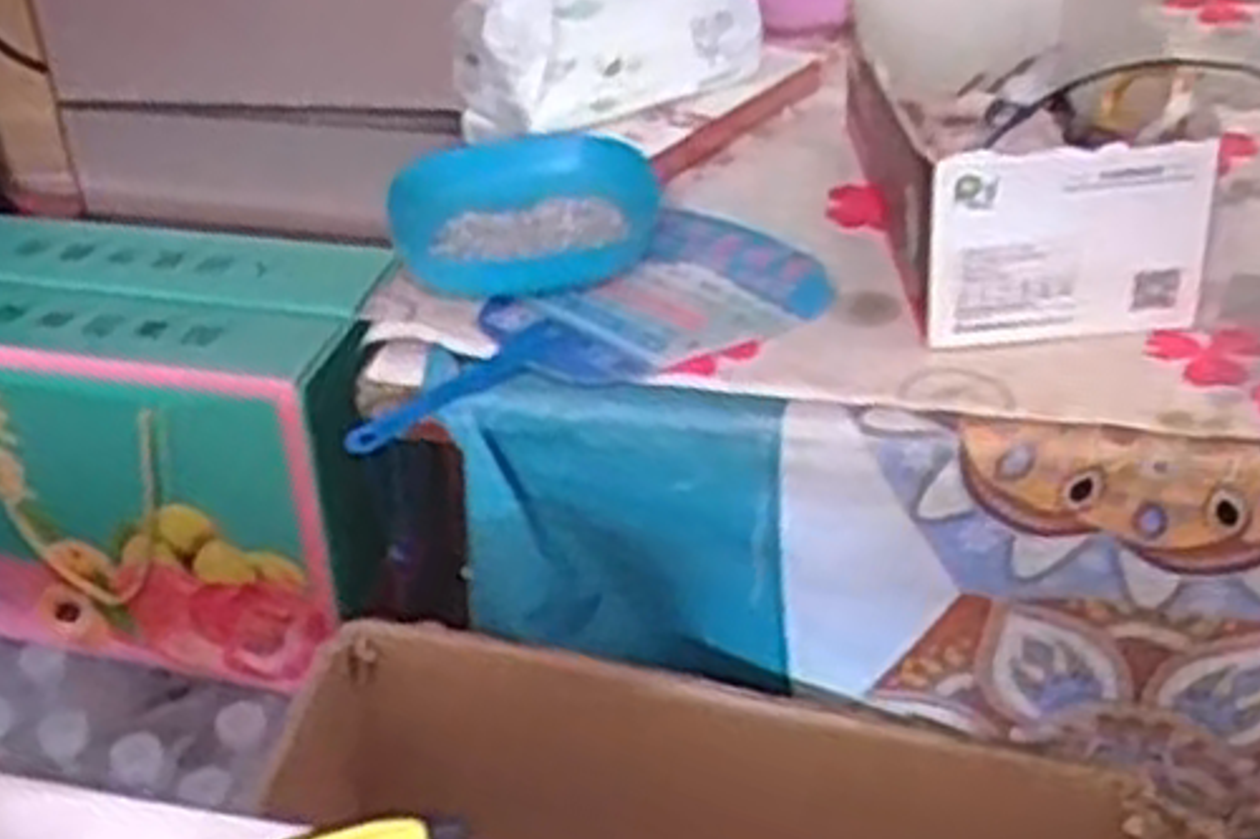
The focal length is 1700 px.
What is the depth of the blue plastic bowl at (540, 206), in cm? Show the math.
Endpoints: (388, 230), (662, 203)
True span ≈ 14.3 cm
Apparent span = sqrt((662 - 388)^2 + (230 - 203)^2) = 275 px
Depth = focal length * true span / apparent span = 1700 * 14.3 / 275 = 88.4 cm
